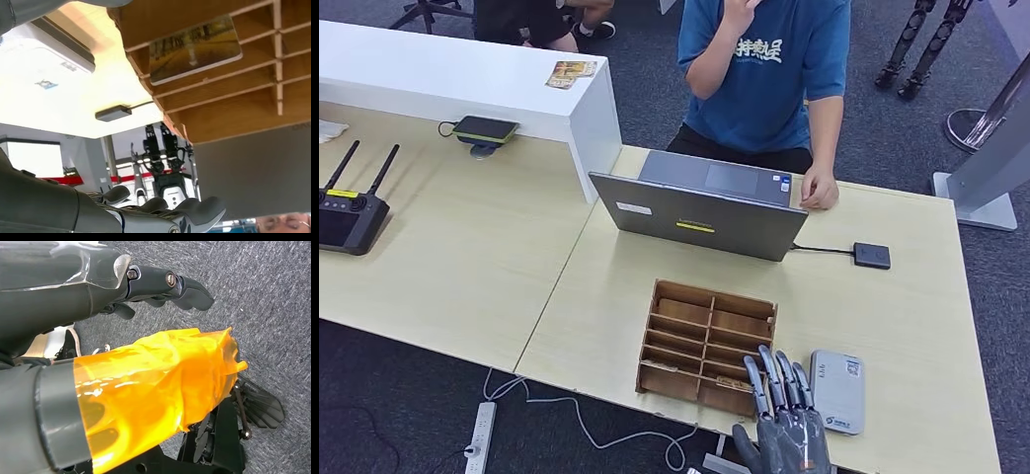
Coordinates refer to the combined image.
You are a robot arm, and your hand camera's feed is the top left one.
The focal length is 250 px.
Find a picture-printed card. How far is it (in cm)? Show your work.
Location: (195, 48)
Endpoints: (148, 63), (236, 35)
Span in the image = sqrt((236 - 148)^2 + (63 - 35)^2) = 92 px
True span: about 5.4 cm
Distance = focal length * true span / span in the image = 250 * 5.4 / 92 = 14.7 cm
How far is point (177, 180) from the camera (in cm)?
241.8
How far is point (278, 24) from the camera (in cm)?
15.8
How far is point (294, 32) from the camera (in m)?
0.181
